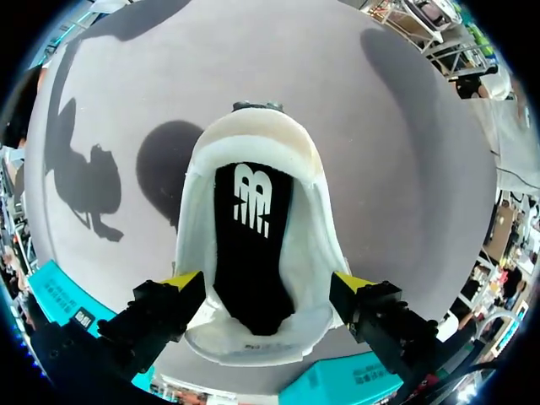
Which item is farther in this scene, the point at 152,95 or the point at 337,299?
the point at 152,95

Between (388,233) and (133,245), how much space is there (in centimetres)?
34.2

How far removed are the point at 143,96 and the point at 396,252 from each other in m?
0.395

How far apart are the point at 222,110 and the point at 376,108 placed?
0.174m

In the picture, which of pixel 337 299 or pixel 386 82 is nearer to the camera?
pixel 337 299

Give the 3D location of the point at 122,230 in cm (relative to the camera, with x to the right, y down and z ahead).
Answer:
(-19.5, 3.2, 17.9)

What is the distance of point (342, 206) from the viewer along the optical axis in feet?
0.607

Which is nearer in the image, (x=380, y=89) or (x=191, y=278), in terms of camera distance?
(x=191, y=278)

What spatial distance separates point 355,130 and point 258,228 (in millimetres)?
145

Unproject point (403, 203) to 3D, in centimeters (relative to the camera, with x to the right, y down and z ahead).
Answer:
(18.2, -0.4, 18.9)

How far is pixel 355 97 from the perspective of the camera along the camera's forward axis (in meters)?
0.155

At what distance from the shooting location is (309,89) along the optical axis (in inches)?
5.98

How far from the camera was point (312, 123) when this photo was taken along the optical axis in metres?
0.162

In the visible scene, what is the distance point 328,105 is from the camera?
0.157 meters

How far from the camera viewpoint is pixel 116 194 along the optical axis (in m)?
0.167

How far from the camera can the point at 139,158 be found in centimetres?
15.9

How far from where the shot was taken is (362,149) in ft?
0.558

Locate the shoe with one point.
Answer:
(253, 160)
